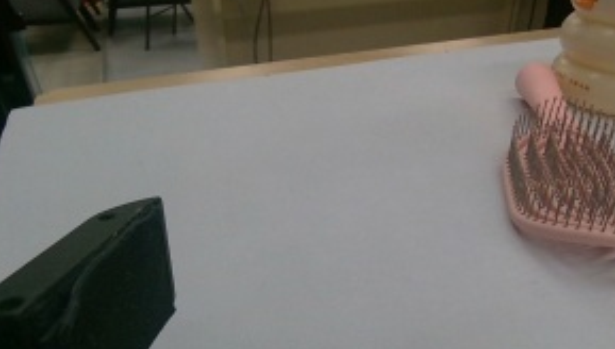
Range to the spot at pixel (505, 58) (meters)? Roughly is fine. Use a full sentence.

The camera is separated from the spot at pixel (505, 58) by 0.48 m.

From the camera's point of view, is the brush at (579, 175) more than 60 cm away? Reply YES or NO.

NO

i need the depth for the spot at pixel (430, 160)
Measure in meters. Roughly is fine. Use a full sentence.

In this image, the depth of the spot at pixel (430, 160) is roughly 0.29 m.

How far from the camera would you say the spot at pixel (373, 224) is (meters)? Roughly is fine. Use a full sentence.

The range from the camera to the spot at pixel (373, 224) is 0.23 m.

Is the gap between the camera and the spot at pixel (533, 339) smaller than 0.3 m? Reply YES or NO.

YES

